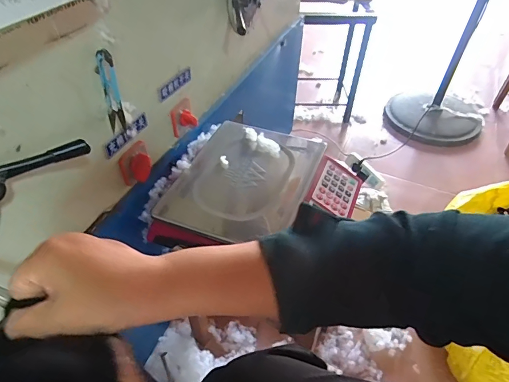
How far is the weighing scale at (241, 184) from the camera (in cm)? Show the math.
Edges: (157, 200), (361, 185)
Physical span ≈ 38.1 cm
Span in pixels = √((361 − 157)² + (200 − 185)²) = 205 px
Focal length ≈ 390 px
Depth = focal length × physical span / span in pixels = 390 × 38.1 / 205 = 72.5 cm
